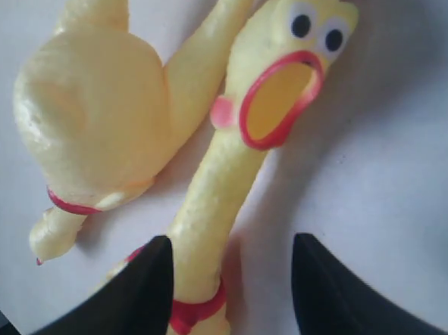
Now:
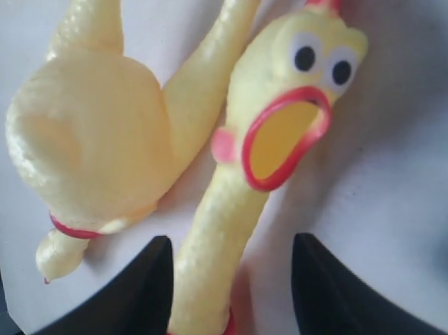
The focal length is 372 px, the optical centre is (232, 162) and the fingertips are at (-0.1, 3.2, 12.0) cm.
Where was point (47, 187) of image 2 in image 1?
[51, 151]
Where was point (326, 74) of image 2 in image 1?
[320, 40]
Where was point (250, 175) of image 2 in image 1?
[247, 135]
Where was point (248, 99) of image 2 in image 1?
[247, 66]
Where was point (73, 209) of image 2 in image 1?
[74, 178]
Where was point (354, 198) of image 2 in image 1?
[343, 168]
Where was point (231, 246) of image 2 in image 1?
[225, 210]
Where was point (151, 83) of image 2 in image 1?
[153, 59]
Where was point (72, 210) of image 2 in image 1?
[72, 179]
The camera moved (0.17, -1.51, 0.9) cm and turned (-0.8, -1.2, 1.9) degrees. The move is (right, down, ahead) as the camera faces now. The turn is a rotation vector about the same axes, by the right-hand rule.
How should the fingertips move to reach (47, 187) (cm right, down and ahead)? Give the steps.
In image 1: (51, 151)
Lens distortion: small
Corrected for the turn = (51, 151) rotated by (0.8, 1.2, -1.9) degrees = (60, 152)
Shift in y = 152 - 187 = -35 px
Pixels from centre = 152 - 162 = -10 px
Depth = (focal length · move down - pixels from centre · move ahead) / shift = (372 · (-1.51) - (-10) · 0.9) / (-35) = (-561.72 - (-9)) / (-35) = -552.72 / (-35) = 15.8 cm
Right of the camera = (x - centre x) · depth / focal length = (47 - 232) · 15.8 / 372 = -7.9 cm
Down from the camera = (y - centre y) · depth / focal length = (187 - 162) · 15.8 / 372 = 1.1 cm
From the fingertips = (right, down, depth) - fingertips = (-7.9, 1.1, 15.8) - (-0.1, 3.2, 12.0) = (-7.8, -2.1, 3.8) cm
Would closing now pinch that exact spot? no
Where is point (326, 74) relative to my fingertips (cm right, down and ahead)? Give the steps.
In image 1: (320, 40)
Lens distortion: small
Corrected for the turn = (320, 40) rotated by (0.8, 1.2, -1.9) degrees = (324, 31)
Shift in y = 31 - 74 = -43 px
Pixels from centre = 31 - 162 = -131 px
Depth = (focal length · move down - pixels from centre · move ahead) / shift = (372 · (-1.51) - (-131) · 0.9) / (-43) = (-561.72 - (-117.9)) / (-43) = -443.82 / (-43) = 10.3 cm
Right of the camera = (x - centre x) · depth / focal length = (326 - 232) · 10.3 / 372 = 2.6 cm
Down from the camera = (y - centre y) · depth / focal length = (74 - 162) · 10.3 / 372 = -2.4 cm
From the fingertips = (right, down, depth) - fingertips = (2.6, -2.4, 10.3) - (-0.1, 3.2, 12.0) = (2.7, -5.6, -1.7) cm
Would closing now pinch that exact spot? no
